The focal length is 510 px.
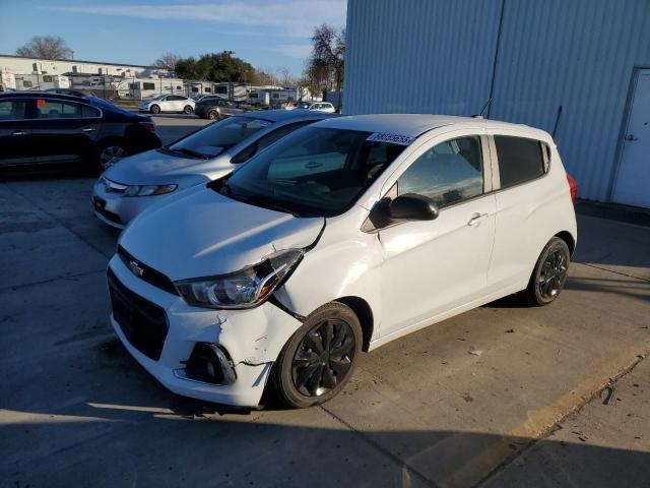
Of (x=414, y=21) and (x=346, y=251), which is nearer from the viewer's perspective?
(x=346, y=251)

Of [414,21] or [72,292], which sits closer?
[72,292]

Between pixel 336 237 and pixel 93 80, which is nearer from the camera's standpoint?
pixel 336 237

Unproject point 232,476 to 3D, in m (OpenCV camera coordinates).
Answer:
(-0.45, 1.13, 2.49)

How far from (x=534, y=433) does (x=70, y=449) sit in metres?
2.52

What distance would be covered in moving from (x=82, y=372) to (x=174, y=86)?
59.1 metres

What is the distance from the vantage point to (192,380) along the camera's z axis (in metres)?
2.74

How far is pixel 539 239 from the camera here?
4273 mm

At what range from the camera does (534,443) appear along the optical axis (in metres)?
2.83

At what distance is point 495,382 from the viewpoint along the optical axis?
343 cm

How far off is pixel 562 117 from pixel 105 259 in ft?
27.4

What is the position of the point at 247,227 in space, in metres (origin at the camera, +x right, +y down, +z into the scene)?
(-0.46, -0.10, 3.02)

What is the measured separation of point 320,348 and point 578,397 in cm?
175

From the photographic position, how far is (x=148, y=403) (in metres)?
3.02

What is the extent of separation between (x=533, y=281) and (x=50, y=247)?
5.02 m

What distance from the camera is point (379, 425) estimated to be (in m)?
2.91

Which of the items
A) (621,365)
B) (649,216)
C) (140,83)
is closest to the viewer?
(621,365)

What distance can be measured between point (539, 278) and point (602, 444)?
72.3 inches

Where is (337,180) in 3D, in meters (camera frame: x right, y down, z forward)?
(0.09, -0.43, 3.47)

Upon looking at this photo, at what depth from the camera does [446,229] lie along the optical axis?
346cm

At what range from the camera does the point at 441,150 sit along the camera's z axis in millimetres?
3574

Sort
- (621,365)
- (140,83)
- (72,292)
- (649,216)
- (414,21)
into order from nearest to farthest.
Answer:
(621,365) < (72,292) < (649,216) < (414,21) < (140,83)

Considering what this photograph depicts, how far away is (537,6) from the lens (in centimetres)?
963
